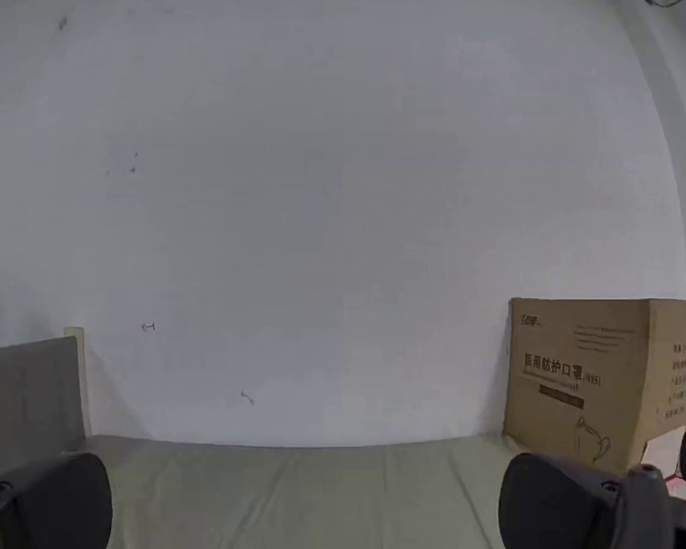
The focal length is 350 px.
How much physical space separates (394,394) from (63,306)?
120.5 centimetres

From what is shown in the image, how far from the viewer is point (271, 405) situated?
3.452 ft

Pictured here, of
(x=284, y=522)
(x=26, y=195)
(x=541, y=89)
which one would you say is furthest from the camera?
(x=541, y=89)

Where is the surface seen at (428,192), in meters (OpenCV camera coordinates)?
(0.298, -0.286, 1.181)

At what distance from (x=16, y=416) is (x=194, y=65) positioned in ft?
4.275

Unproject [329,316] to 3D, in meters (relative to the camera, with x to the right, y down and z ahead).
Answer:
(-0.041, 0.132, 1.102)

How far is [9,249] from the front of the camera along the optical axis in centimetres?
93.3

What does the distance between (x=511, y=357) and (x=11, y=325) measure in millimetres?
1905

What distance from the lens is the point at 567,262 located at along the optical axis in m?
1.255

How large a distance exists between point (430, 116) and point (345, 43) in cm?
43.9

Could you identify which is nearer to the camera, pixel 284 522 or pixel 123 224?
pixel 284 522

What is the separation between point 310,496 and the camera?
732 millimetres

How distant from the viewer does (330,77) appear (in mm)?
1162

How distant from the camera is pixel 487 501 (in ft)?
2.251

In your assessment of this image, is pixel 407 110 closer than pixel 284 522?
No

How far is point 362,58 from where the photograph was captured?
1186 millimetres

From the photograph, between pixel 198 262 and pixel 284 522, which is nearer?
pixel 284 522

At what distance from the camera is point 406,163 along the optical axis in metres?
1.176

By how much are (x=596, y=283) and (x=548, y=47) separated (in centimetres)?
115.5

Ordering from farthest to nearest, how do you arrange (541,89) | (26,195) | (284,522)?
(541,89), (26,195), (284,522)

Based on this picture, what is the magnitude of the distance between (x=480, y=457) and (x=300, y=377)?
630 millimetres

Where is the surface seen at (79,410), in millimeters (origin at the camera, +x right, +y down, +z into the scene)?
(-860, 447, 870)

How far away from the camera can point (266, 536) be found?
55.5 centimetres
